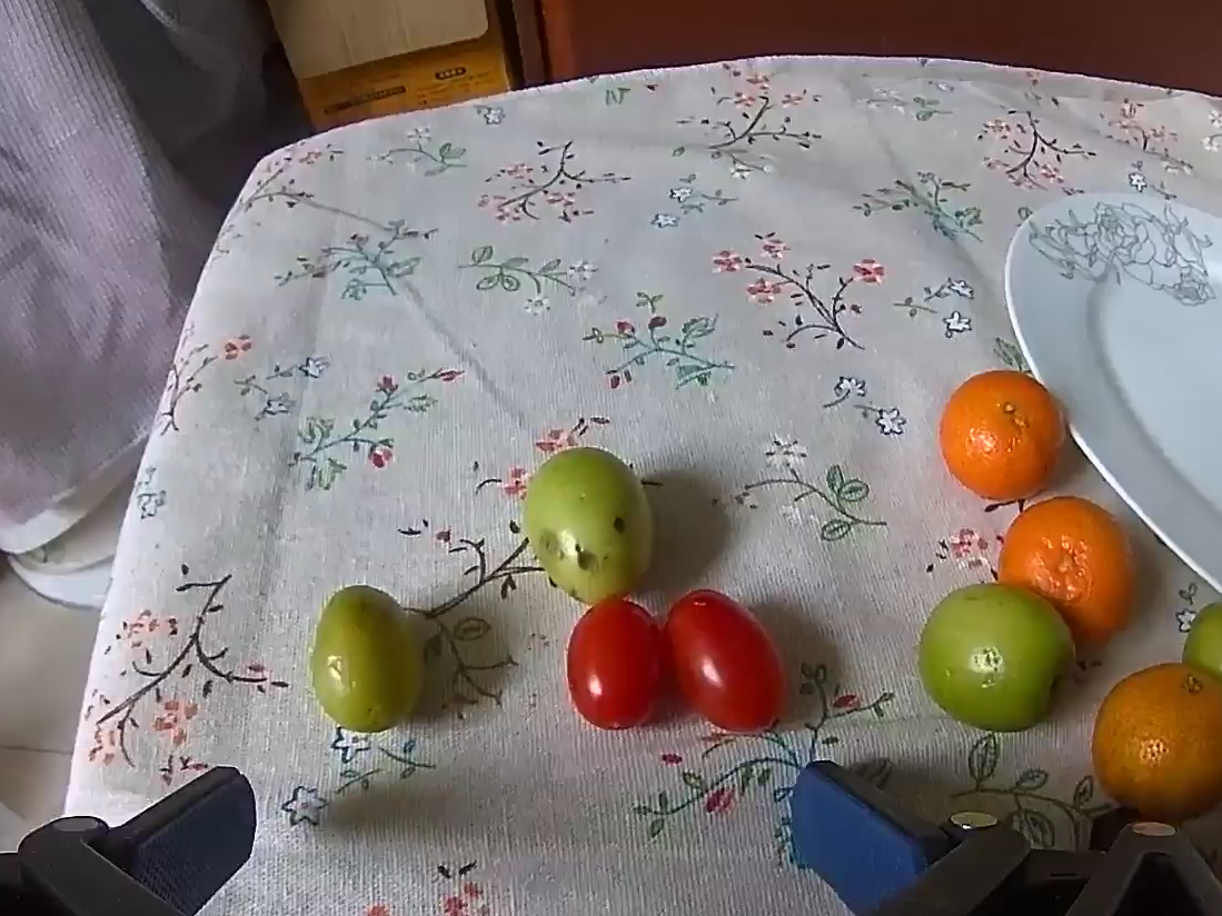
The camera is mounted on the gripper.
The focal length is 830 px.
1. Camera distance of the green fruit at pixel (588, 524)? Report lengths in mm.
169 mm
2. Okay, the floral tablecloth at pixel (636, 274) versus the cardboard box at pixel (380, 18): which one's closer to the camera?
the floral tablecloth
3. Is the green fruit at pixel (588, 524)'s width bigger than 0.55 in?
yes
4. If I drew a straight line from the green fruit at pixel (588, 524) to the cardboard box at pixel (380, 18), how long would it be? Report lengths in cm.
38.7 cm
